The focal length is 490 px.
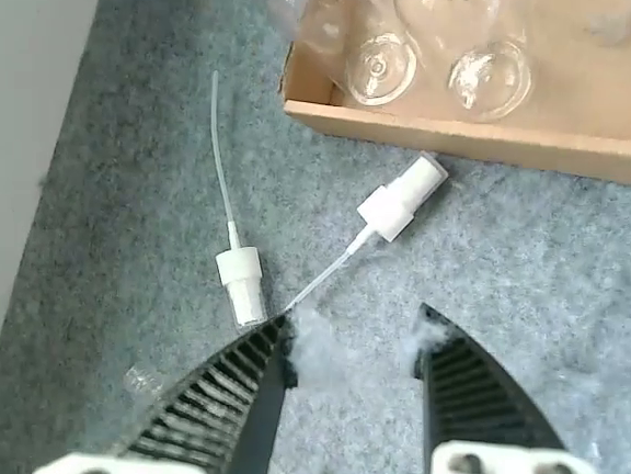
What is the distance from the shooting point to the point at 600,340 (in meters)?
0.208

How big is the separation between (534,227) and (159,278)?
0.220 metres

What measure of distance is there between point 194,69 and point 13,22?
0.414 feet

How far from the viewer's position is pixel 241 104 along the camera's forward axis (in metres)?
0.306

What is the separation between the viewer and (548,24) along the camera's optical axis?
23.3 cm

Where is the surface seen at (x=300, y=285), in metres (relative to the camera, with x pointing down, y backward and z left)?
(0.027, -0.272, 0.008)

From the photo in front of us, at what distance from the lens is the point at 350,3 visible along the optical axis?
0.211 m

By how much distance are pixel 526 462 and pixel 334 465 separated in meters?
0.192

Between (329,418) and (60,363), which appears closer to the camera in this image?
(329,418)

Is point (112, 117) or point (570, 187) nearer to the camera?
point (570, 187)

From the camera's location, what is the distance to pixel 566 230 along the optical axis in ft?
0.718

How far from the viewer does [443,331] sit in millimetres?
117

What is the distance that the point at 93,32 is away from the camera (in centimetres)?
37.5

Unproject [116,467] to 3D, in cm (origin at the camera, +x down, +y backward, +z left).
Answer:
(3.5, -7.5, 3.1)

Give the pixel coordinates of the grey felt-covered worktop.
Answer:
[531,269]

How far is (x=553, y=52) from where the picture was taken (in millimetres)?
231

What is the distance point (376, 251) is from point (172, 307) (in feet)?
0.447

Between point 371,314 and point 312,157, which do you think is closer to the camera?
point 371,314
